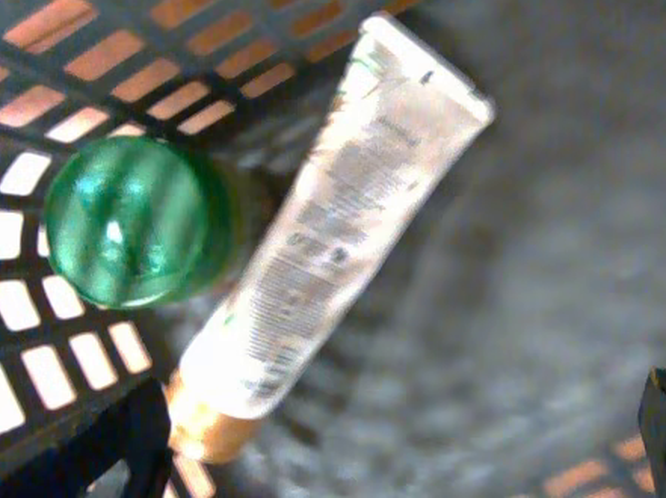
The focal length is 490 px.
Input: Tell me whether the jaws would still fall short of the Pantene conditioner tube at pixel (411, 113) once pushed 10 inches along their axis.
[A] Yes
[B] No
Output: B
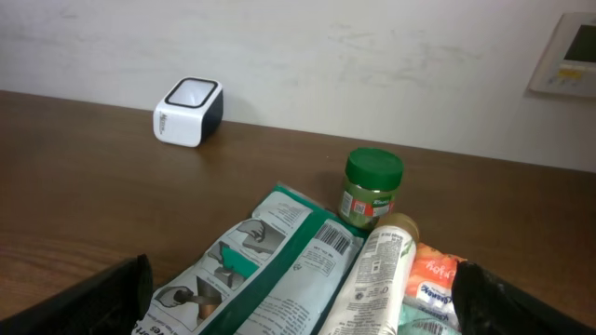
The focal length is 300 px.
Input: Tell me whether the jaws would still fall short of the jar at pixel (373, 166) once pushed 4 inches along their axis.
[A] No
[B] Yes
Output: B
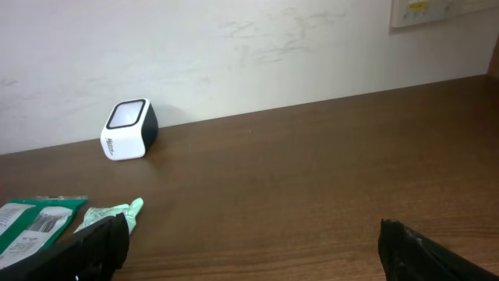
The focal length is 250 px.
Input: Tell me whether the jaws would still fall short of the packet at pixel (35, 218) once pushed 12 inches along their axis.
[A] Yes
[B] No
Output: B
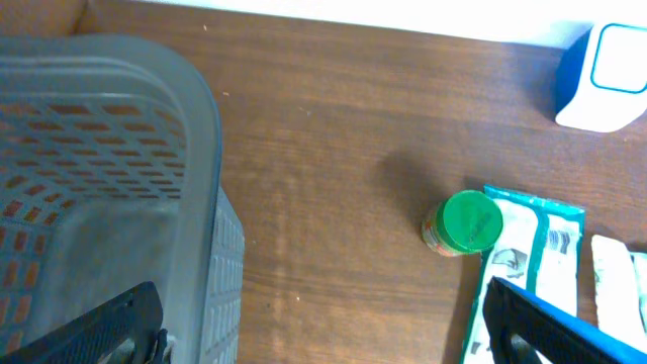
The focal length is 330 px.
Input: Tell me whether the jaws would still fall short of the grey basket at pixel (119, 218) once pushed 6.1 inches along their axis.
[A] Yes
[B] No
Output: A
